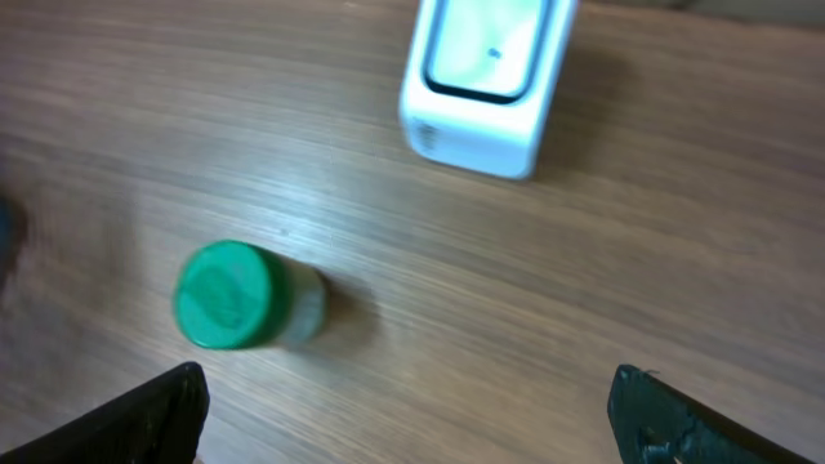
Laterally, the green jar lies away from the gripper tips by 9.2 centimetres to the left.
Counting only the direction the gripper points, the green jar is ahead of the jaw tips by 13.1 centimetres.
